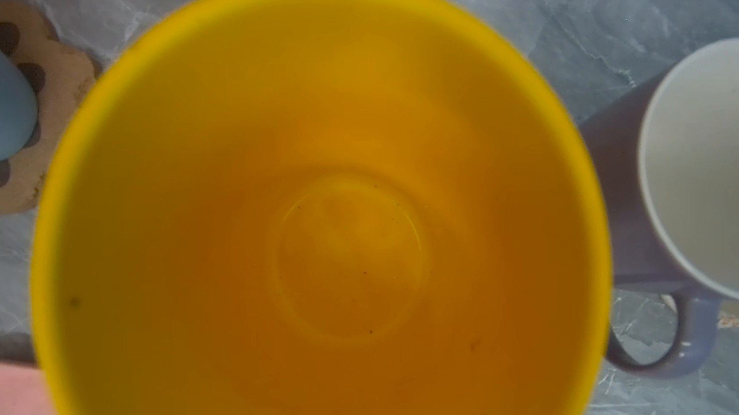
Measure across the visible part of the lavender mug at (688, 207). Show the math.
Actual size ≈ 11.1 cm
Edge pixels: (688, 56), (688, 373)
Size in the image = 373 - 56 = 317 px
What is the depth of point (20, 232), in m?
0.177
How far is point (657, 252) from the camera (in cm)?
10.4
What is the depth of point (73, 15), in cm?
18.5
